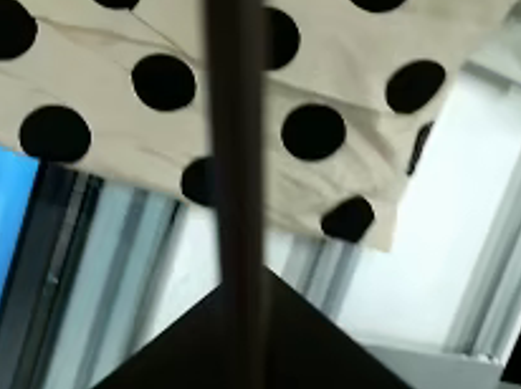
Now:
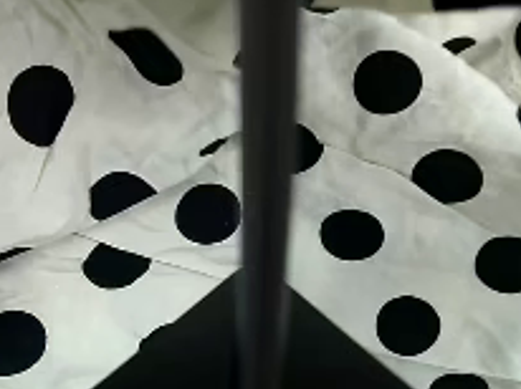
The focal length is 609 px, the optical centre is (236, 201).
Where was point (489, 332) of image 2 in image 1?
[351, 54]
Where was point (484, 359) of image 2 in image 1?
[341, 84]
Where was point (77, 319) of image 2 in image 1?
out of view
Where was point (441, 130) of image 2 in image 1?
out of view
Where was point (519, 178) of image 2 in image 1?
out of view
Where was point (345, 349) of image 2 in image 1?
on the gripper
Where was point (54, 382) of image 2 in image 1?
out of view
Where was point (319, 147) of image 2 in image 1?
out of view
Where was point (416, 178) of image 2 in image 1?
out of view
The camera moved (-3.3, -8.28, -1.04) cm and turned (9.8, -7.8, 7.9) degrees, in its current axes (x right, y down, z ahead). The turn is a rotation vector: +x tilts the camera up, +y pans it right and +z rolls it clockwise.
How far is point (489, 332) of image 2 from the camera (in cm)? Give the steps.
In image 1: (351, 54)
Lens distortion: small
With the camera's turn undone = (351, 54) rotated by (-9.8, 7.8, -7.9) degrees = (420, 138)
Shift in y = 138 − 332 = -194 px
Pixels from centre = 138 − 201 = -63 px
Depth = (focal length × move down − pixels from centre × move ahead) ÷ shift = (609 × (-8.28) − (-63) × (-1.04)) ÷ (-194) = (-5042.52 − 65.52) ÷ (-194) = -5108.04 ÷ (-194) = 26.3 cm
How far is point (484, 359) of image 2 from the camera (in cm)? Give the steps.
In image 1: (341, 84)
Lens distortion: small
With the camera's turn undone = (341, 84) rotated by (-9.8, 7.8, -7.9) degrees = (415, 168)
Shift in y = 168 − 359 = -191 px
Pixels from centre = 168 − 201 = -33 px
Depth = (focal length × move down − pixels from centre × move ahead) ÷ shift = (609 × (-8.28) − (-33) × (-1.04)) ÷ (-191) = (-5042.52 − 34.32) ÷ (-191) = -5076.84 ÷ (-191) = 26.6 cm
